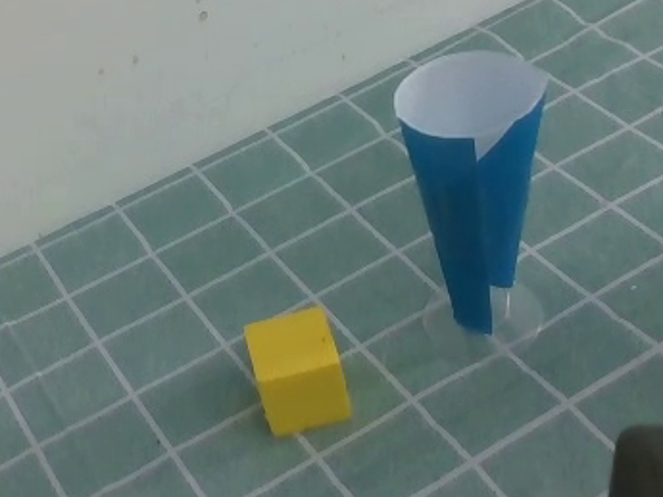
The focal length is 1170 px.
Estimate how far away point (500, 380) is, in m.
0.507
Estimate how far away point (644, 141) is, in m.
0.613
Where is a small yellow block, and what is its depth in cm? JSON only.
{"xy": [294, 355], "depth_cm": 48.9}
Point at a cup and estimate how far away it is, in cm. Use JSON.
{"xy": [469, 106], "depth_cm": 47.3}
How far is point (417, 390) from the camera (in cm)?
51.1
